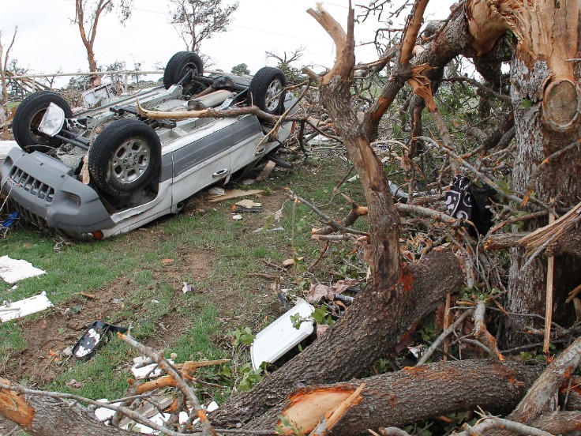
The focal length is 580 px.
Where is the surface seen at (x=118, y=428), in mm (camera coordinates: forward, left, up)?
(2806, 843, -1027)

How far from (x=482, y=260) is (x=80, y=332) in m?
3.57

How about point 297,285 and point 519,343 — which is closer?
point 519,343

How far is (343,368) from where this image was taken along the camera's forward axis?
3368mm

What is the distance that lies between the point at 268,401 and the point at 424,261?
134cm

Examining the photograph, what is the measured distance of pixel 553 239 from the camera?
2965 mm

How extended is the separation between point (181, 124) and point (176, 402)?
218 inches

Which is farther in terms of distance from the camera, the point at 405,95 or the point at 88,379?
the point at 405,95

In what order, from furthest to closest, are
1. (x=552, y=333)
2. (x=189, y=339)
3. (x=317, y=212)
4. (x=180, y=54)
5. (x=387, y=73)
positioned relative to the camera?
(x=180, y=54), (x=387, y=73), (x=189, y=339), (x=317, y=212), (x=552, y=333)

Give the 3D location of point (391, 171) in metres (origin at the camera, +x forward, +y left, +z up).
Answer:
(6.75, -1.19, 0.55)

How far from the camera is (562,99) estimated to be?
3.01 m

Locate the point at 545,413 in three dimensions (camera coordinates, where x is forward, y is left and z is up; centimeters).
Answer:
(276, -122, -93)

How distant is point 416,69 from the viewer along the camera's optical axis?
3.85 meters

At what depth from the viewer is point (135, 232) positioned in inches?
293

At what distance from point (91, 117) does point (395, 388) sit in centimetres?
684

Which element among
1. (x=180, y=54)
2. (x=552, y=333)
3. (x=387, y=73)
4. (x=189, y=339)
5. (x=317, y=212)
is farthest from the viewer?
(x=180, y=54)

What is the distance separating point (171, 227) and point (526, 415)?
18.3 ft

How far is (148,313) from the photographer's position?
546 centimetres

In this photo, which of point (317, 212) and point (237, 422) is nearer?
point (237, 422)

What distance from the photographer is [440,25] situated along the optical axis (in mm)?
4768

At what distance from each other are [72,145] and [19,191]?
97 cm

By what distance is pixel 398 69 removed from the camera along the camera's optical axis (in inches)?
149

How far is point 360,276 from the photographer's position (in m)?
5.21
